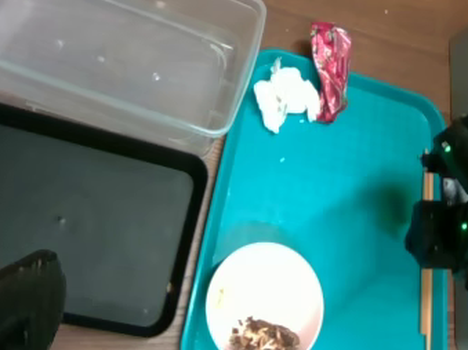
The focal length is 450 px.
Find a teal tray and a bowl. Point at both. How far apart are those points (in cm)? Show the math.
Teal tray: at (320, 182), depth: about 56.5 cm
Bowl: at (265, 287), depth: about 48.1 cm
Difference across the image: about 12.1 cm
Depth difference = 56.5 - 48.1 = 8.4 cm
Total distance = sqrt(difference across the image^2 + depth difference^2) = sqrt(12.1^2 + 8.4^2) = 14.7 cm
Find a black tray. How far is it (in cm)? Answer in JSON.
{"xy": [25, 182], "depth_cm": 46.0}
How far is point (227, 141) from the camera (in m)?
0.539
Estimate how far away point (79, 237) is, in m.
0.456
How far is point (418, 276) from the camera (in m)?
0.557
